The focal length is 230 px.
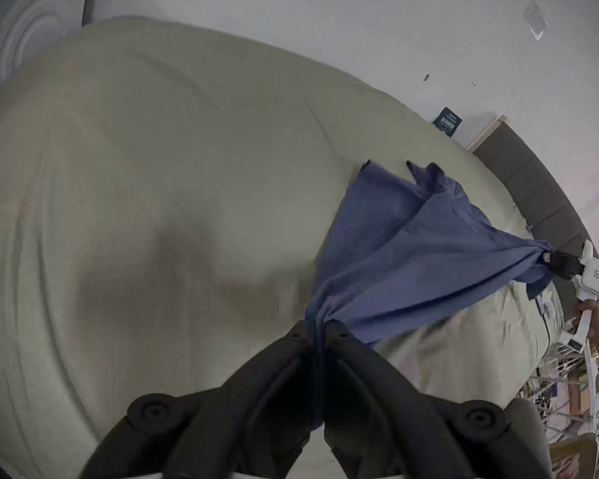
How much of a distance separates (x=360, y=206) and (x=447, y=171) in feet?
1.587

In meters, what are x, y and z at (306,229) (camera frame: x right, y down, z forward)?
(0.007, -0.010, 0.231)

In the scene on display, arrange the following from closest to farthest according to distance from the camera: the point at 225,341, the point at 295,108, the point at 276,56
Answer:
the point at 225,341
the point at 295,108
the point at 276,56

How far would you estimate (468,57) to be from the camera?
2.161 ft

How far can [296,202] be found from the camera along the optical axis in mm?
244

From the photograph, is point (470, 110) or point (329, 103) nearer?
point (329, 103)

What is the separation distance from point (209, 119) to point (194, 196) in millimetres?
134

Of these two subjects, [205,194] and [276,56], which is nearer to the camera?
[205,194]

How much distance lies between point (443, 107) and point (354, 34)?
0.638 meters

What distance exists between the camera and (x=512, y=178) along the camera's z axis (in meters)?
0.819

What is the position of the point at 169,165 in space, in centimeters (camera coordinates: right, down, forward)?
(-13.4, -7.3, 20.2)

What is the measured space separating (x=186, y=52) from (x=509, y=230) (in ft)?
3.644

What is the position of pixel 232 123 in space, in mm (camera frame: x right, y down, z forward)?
(-92, -152, 272)

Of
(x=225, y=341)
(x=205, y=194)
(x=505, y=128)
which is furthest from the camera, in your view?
(x=505, y=128)

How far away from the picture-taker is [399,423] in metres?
0.044

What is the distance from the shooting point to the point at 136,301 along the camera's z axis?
0.448 ft

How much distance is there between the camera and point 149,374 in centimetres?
11.6

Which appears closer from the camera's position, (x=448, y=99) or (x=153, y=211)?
(x=153, y=211)

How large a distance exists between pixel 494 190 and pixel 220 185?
3.756ft

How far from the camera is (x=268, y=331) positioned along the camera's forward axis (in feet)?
0.545

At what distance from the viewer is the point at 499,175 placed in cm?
89.9

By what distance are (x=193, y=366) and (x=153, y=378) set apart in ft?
0.102

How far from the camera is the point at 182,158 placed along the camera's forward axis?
21.3 cm
